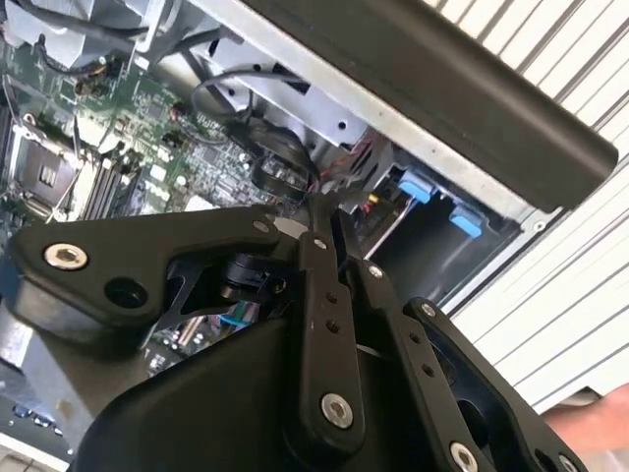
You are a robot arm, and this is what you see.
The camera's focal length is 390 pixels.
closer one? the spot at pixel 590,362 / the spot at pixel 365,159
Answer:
the spot at pixel 365,159
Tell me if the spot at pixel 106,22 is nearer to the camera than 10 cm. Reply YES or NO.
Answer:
NO
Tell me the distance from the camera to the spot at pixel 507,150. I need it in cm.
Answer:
16.4 cm
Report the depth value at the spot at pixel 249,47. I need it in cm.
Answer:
22.6 cm
